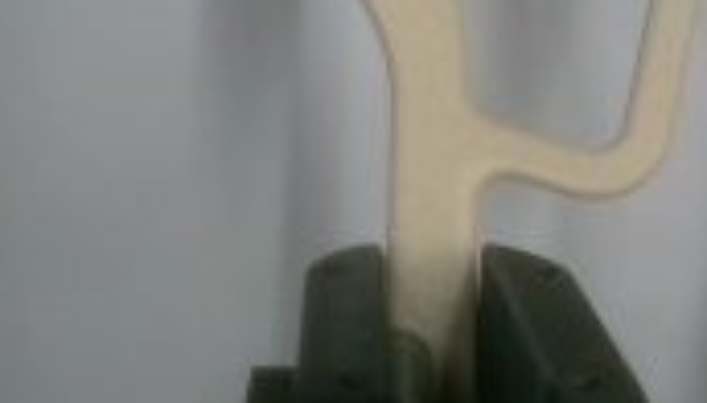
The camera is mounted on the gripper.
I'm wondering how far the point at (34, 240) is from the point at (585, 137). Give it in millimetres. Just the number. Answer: 106
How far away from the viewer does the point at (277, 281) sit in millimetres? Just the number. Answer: 166
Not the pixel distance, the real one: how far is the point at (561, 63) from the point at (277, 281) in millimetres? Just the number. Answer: 68
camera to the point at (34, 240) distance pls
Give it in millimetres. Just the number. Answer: 169
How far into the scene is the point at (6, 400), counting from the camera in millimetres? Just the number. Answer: 164
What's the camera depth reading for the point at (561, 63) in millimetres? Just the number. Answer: 171
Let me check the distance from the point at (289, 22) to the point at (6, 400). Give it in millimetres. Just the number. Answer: 89
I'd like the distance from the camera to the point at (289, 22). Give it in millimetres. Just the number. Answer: 174
